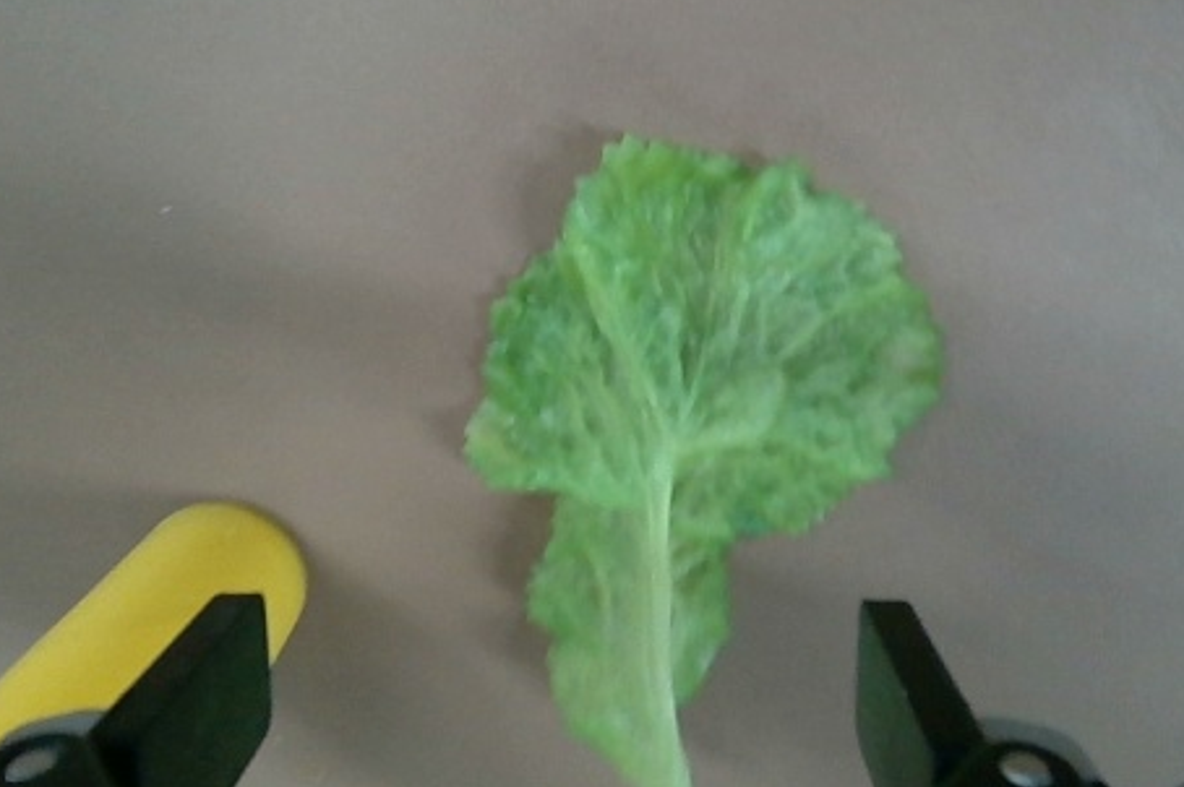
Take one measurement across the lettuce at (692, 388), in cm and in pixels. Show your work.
Physical size ~ 13.8 cm
Endpoints: (548, 632), (813, 186)
Size in the image = sqrt((813 - 548)**2 + (632 - 186)**2) = 519 px
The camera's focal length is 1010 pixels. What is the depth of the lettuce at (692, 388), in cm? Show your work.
Distance = focal length * physical size / size in the image = 1010 * 13.8 / 519 = 26.9 cm
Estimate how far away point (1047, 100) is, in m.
0.268
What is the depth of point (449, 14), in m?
0.262
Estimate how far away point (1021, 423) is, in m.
0.284
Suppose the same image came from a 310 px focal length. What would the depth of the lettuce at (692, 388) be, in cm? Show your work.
Distance = focal length * physical size / size in the image = 310 * 13.8 / 519 = 8.2 cm
